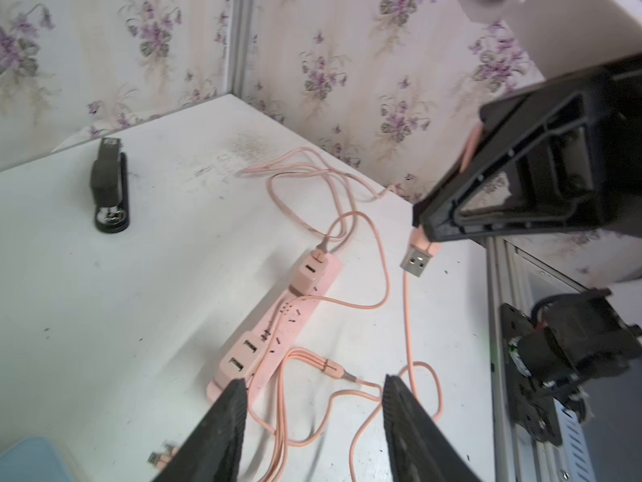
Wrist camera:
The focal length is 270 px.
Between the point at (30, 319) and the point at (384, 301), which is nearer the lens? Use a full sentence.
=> Of the point at (384, 301) and the point at (30, 319), the shallower in depth is the point at (30, 319).
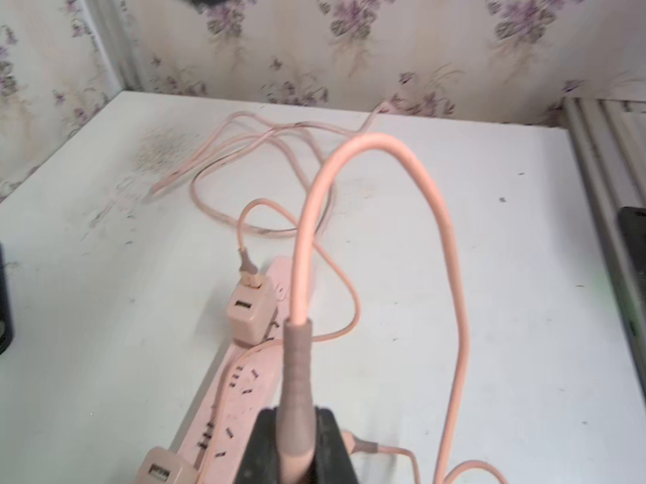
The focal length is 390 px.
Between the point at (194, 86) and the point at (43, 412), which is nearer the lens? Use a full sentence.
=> Of the point at (43, 412) and the point at (194, 86), the shallower in depth is the point at (43, 412).
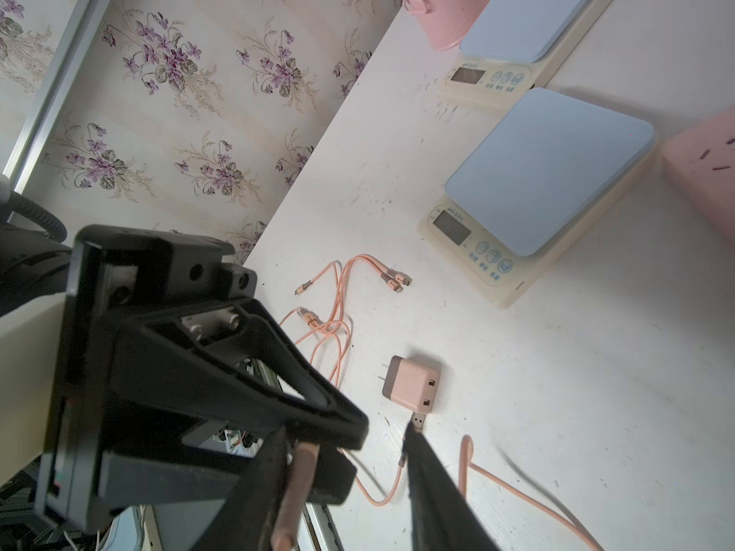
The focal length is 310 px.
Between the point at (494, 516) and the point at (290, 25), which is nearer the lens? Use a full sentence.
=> Of the point at (290, 25) and the point at (494, 516), the shallower in depth is the point at (494, 516).
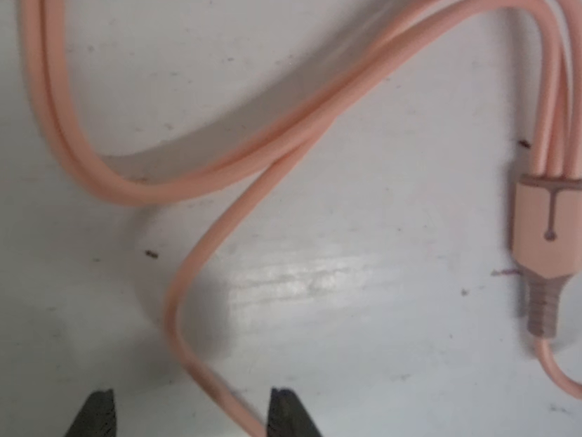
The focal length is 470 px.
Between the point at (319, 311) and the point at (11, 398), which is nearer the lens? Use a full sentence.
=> Of the point at (11, 398) and the point at (319, 311), the shallower in depth is the point at (11, 398).
